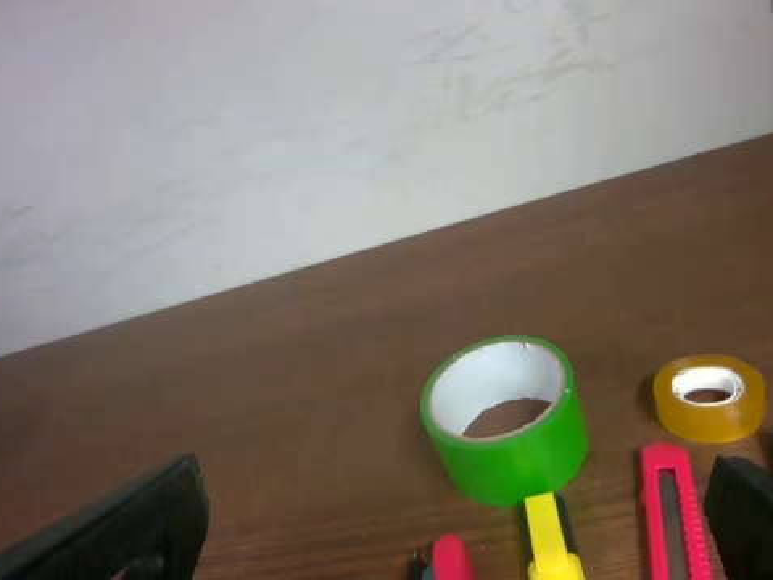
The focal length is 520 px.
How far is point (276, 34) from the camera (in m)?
0.52
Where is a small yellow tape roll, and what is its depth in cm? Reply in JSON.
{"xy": [720, 421], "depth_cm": 27.6}
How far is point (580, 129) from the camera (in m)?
0.58
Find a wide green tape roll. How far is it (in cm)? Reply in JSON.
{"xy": [509, 466], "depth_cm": 26.9}
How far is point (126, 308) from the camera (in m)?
0.68
